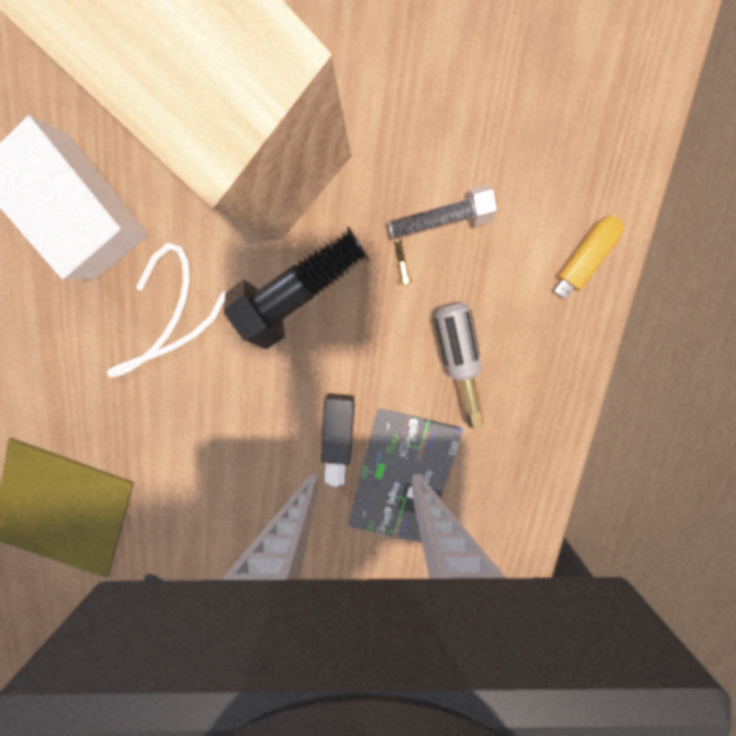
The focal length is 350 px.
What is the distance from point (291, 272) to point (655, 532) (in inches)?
68.01

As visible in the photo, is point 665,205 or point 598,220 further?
point 665,205

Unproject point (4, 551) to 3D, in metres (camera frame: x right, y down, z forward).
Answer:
(-0.254, 0.128, 0.243)

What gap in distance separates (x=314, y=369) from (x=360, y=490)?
0.084 metres

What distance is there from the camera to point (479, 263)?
189mm

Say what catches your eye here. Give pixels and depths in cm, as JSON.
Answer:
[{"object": "screwdriver", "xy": [461, 355], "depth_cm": 18.2}, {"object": "plug", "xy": [337, 437], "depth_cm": 20.2}, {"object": "card", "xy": [394, 467], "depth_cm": 21.9}, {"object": "bolt", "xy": [288, 291], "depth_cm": 17.1}]

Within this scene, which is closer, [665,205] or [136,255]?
[136,255]

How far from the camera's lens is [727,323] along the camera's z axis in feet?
3.665

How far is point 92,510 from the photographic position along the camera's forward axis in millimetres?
231

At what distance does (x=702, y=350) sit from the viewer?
44.86 inches

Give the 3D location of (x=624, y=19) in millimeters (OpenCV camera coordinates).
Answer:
(119, -162, 162)

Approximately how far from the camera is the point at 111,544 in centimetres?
23.7

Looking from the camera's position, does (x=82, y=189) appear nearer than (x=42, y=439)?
Yes

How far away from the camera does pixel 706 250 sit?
3.497ft

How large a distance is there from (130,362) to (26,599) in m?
0.209

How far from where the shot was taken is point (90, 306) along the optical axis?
0.200 m

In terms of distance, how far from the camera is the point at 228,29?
3.84 inches

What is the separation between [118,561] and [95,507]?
4.5 cm
